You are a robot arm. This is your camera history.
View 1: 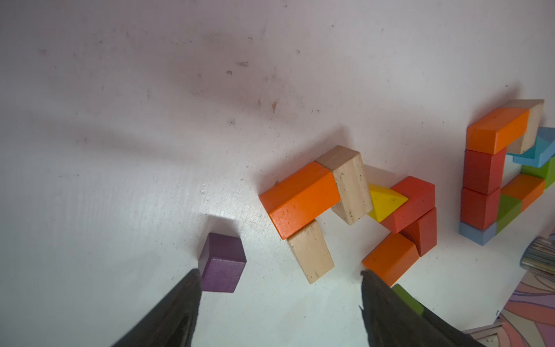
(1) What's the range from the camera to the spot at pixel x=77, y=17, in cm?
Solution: 10.2 centimetres
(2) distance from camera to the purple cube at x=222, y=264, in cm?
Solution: 14.4 centimetres
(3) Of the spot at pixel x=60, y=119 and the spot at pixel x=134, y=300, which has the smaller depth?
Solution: The spot at pixel x=60, y=119
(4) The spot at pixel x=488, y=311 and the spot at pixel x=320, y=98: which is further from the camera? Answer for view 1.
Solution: The spot at pixel x=488, y=311
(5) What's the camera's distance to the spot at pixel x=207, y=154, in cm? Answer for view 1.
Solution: 14.5 centimetres
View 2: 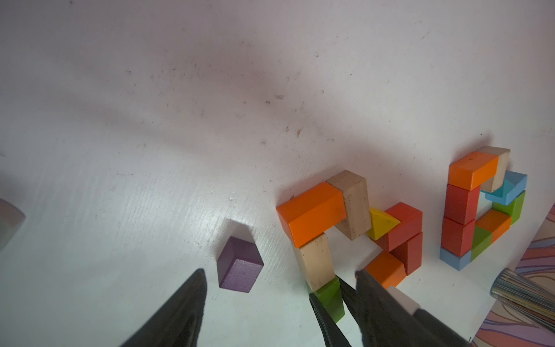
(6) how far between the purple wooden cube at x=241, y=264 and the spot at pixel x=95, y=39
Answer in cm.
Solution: 17.2 centimetres
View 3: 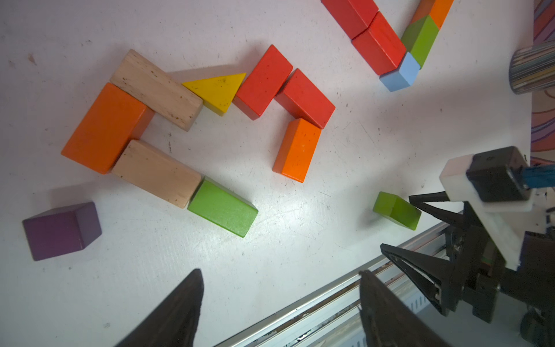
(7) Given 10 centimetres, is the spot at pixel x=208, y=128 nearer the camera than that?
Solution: Nope
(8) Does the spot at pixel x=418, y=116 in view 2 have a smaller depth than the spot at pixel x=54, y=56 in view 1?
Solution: Nope
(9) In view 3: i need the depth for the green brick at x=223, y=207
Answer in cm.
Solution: 18.2 centimetres
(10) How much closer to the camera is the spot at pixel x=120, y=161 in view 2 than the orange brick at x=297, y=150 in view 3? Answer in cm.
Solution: 6.9 centimetres
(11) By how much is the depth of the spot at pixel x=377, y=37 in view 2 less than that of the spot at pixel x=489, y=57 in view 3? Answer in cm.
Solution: 17.1 centimetres
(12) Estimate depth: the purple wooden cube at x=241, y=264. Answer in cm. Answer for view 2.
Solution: 16.1 centimetres
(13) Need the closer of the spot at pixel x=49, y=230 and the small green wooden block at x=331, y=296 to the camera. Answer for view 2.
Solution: The spot at pixel x=49, y=230
